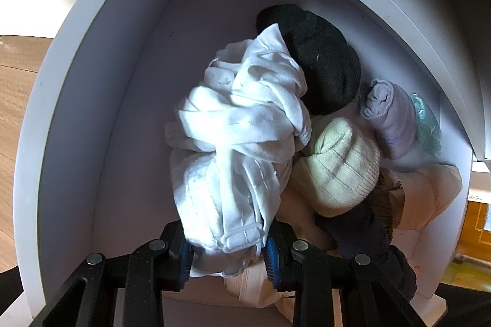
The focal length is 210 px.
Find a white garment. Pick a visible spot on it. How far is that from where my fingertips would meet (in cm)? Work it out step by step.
Where the fingertips would meet: at (227, 202), depth ≈ 13.1 cm
White garment: at (239, 143), depth ≈ 9.0 cm
Forward = object depth − fingertip depth = 9.0 − 13.1 = -4.1 cm
Right of the fingertips ≈ 0.5 cm
Down from the fingertips ≈ -3.6 cm
Total distance = √(forward² + right² + down²) = √((-4.1)² + 0.5² + (-3.6)²) = 5.5 cm
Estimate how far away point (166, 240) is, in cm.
8.6
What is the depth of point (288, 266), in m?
0.072
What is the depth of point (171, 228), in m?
0.096
